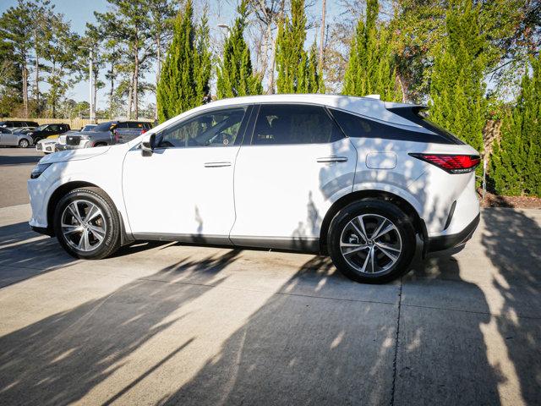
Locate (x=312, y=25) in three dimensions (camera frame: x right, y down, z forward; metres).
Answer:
(2.92, -12.34, 30.42)

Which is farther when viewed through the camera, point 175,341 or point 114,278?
point 114,278

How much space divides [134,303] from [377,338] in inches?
78.3

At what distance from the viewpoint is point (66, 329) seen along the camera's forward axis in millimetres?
3166

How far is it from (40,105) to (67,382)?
74843mm

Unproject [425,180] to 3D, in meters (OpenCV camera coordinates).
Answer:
(1.39, -0.20, 3.92)

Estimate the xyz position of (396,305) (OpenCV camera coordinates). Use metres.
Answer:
(1.04, 0.85, 3.61)

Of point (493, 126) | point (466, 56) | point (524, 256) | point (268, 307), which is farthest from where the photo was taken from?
point (493, 126)

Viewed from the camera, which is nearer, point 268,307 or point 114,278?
point 268,307

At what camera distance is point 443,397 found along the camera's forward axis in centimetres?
233

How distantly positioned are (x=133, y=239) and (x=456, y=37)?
784 centimetres

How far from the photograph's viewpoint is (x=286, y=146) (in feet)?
14.2

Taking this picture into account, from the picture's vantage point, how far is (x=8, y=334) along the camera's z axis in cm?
310

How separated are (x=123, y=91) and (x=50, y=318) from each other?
65559 mm

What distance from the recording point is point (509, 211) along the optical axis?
26.2 ft

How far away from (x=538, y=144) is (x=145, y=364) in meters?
9.11

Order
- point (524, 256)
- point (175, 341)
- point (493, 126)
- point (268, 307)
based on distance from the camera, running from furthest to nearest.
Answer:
point (493, 126) > point (524, 256) > point (268, 307) > point (175, 341)

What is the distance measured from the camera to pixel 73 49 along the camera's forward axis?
60.0 m

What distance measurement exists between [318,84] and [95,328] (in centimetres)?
1024

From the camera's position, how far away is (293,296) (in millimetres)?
3826

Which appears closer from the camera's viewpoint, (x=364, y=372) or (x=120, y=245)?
(x=364, y=372)

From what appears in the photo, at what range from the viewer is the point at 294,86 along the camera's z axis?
1205 cm

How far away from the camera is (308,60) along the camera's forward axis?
12008mm
